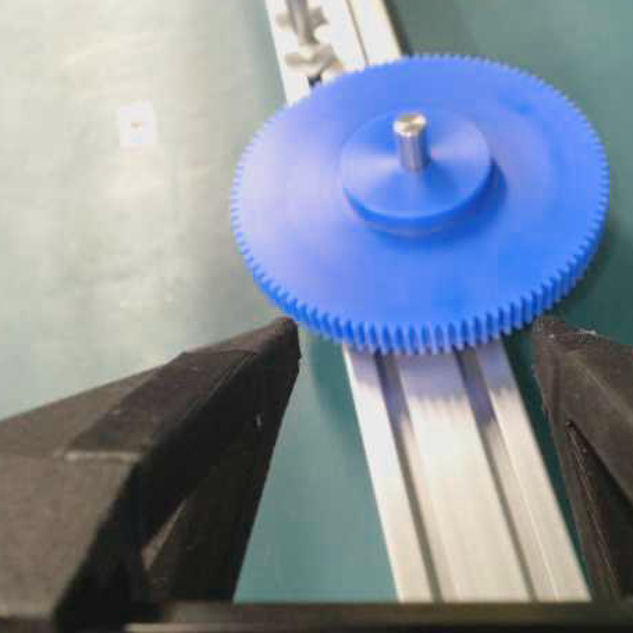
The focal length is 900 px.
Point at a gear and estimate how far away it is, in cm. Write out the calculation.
Position in the image: (386, 253)
Edges: (235, 233), (606, 176)
Size in the image = √((606 − 235)² + (233 − 176)²) = 375 px
True size ≈ 14.6 cm
Depth = focal length × true size / size in the image = 900 × 14.6 / 375 = 35.0 cm
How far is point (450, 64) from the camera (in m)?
0.397
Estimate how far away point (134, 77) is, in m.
0.495
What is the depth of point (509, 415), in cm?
33.5
